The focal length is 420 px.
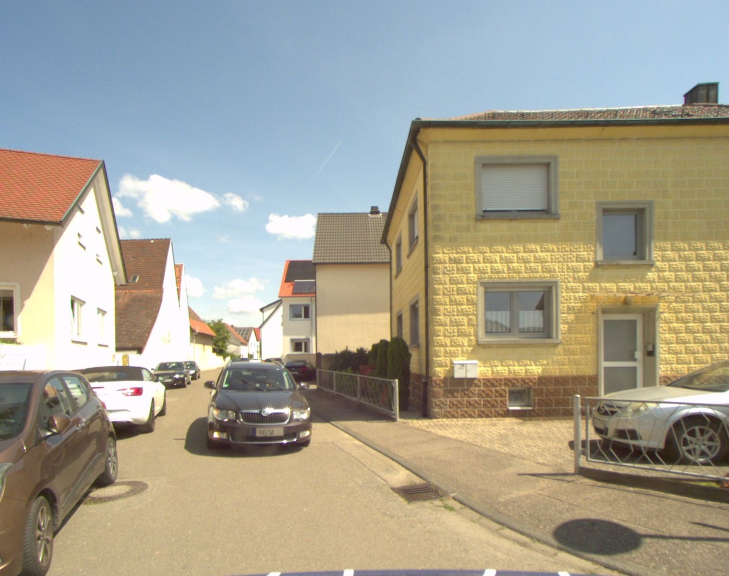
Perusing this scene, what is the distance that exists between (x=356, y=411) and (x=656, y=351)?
7588mm

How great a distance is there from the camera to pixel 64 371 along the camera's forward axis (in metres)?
11.3

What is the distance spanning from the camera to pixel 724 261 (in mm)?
10088

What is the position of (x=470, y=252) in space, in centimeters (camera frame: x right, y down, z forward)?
(240, -74, 992)

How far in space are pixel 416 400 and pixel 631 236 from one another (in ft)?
23.1

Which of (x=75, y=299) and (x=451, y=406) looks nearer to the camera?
(x=451, y=406)

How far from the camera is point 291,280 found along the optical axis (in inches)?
1452

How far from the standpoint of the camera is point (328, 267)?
22836 millimetres

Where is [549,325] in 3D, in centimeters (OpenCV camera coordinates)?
(431, 90, 995)

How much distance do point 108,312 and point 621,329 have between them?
1795 centimetres

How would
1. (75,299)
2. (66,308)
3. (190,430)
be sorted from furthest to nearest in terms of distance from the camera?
(75,299)
(66,308)
(190,430)

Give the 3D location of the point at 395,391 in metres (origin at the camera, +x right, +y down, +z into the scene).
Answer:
(0.82, 2.72, 10.76)

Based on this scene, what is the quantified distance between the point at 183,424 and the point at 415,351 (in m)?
6.53

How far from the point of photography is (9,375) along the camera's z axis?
868 centimetres

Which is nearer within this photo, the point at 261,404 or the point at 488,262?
the point at 261,404

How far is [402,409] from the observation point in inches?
423

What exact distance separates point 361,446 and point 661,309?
7.57 m

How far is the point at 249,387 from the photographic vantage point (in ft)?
29.3

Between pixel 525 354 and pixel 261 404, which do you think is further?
pixel 525 354

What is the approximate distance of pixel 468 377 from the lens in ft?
30.9

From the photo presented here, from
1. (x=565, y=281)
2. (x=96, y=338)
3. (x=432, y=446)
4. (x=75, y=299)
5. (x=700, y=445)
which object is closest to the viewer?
(x=700, y=445)

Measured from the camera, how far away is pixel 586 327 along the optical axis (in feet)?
32.1

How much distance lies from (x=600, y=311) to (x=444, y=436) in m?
4.74
